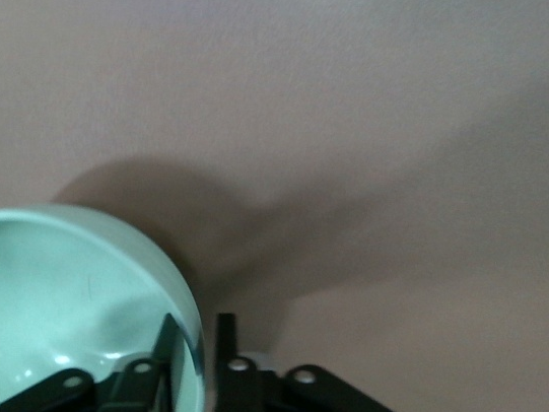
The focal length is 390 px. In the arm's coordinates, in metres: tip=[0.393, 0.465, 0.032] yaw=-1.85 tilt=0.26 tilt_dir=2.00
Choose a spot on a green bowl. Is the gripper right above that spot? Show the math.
Green bowl: pixel (17, 295)
Going straight down, the gripper lands at: (200, 333)
Gap right in the image ≈ -0.085 m
Gap up in the image ≈ 0.009 m
Image right, in the arm's axes = (cos(yaw), sin(yaw)) = (cos(-1.85), sin(-1.85)) = (-0.276, -0.961)
Image up, in the arm's axes = (-sin(yaw), cos(yaw)) = (0.961, -0.276)
Move = gap right × image right + gap up × image up = -0.085 × (-0.276, -0.961) + 0.009 × (0.961, -0.276) = (0.032, 0.079) m
New position = tip + move = (0.393, 0.465) + (0.032, 0.079) = (0.425, 0.544) m
Length of the move = √(0.032² + 0.079²) = 0.085 m
Lined up (within 0.02 m)? 0.085 ≥ 0.02, so no
